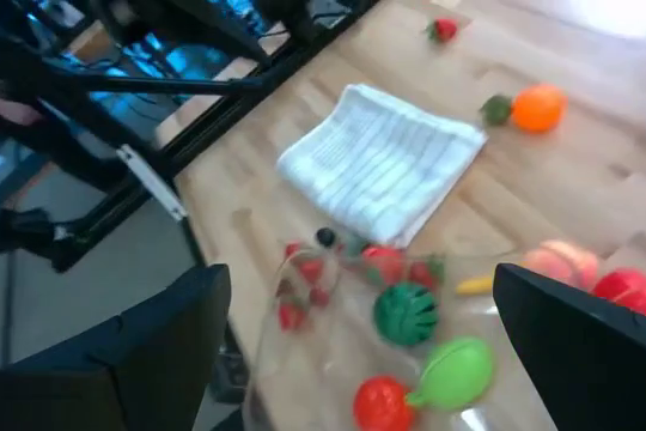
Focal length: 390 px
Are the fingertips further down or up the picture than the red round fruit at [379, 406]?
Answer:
Up
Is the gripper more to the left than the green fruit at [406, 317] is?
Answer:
Yes
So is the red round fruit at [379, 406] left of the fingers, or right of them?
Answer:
Right
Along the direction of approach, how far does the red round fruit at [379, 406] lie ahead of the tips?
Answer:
164 mm
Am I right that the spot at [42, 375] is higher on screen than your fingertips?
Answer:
No
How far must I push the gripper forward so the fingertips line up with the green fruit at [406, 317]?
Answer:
203 mm
